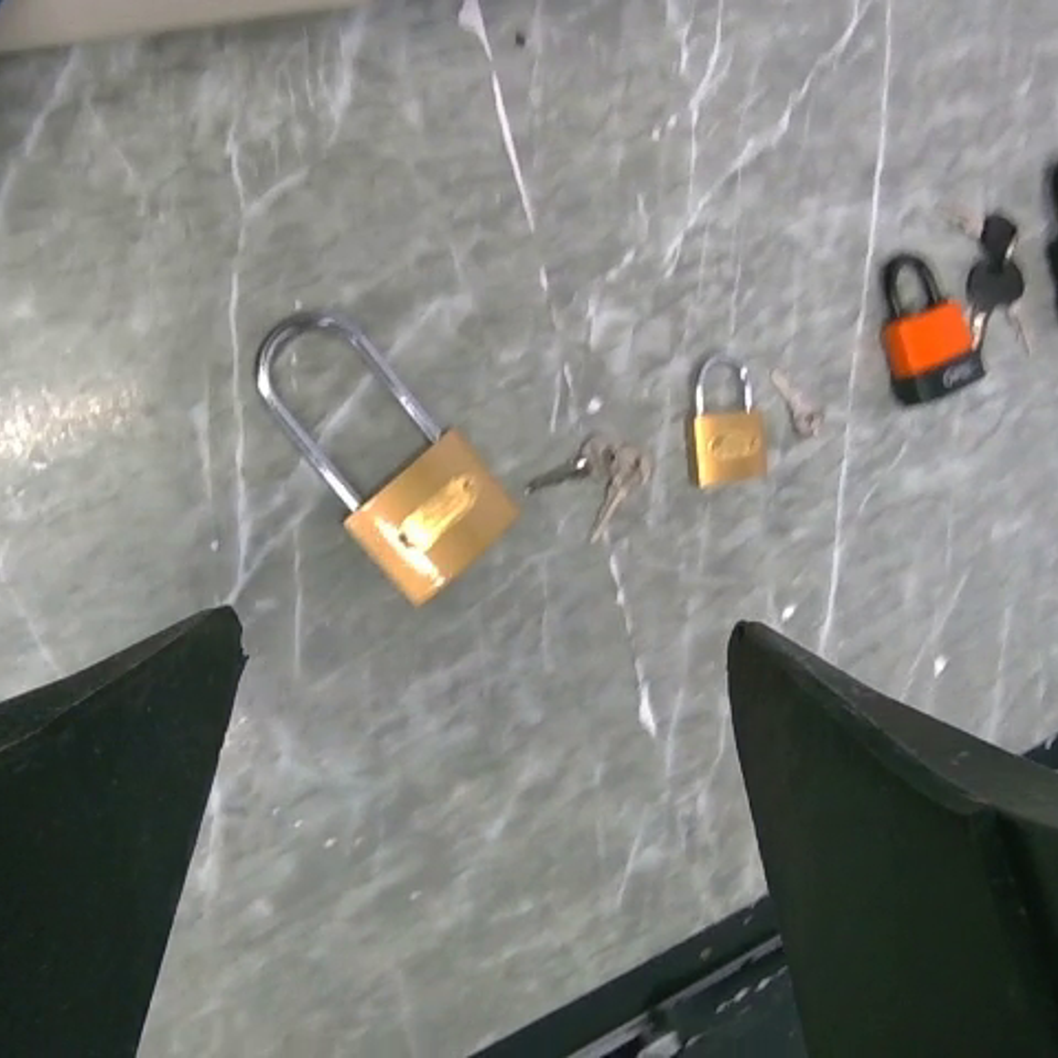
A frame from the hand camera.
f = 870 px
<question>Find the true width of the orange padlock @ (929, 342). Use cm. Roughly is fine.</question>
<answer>4 centimeters</answer>
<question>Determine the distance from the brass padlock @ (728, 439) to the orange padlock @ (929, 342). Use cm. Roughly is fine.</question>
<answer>12 centimeters</answer>
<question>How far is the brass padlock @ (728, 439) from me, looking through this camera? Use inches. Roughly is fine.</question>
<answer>15 inches</answer>
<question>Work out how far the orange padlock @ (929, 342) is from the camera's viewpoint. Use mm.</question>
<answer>413 millimeters</answer>
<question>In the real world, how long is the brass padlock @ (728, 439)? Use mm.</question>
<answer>57 millimeters</answer>
